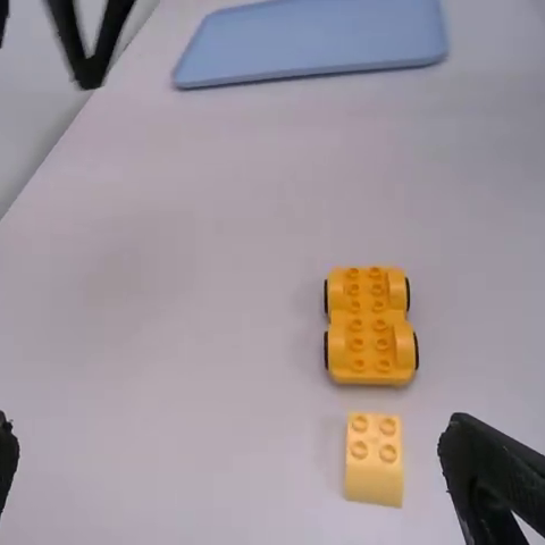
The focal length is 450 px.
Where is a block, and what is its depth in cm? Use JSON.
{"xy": [374, 459], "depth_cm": 25.7}
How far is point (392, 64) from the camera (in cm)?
56.3
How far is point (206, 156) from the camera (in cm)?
52.7
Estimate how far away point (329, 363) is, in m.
0.299
